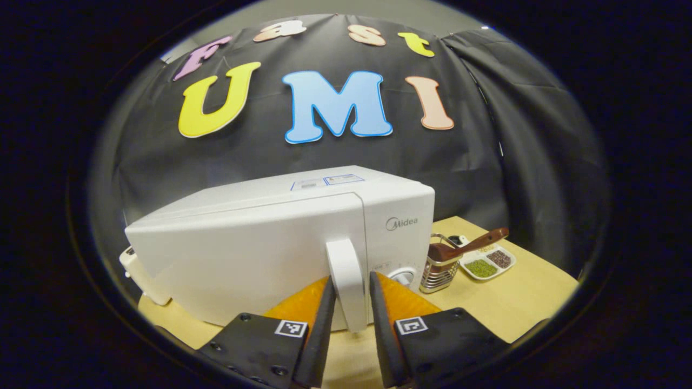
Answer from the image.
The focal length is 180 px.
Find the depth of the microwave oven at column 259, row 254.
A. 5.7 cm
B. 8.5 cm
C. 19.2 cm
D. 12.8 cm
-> D
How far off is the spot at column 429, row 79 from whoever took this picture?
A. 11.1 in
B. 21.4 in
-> B
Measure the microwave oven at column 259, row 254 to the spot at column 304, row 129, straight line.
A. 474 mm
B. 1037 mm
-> A
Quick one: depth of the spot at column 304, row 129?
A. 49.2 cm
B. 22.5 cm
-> A
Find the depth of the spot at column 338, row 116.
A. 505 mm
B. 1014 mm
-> A
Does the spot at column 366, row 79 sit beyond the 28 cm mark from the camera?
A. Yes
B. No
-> A
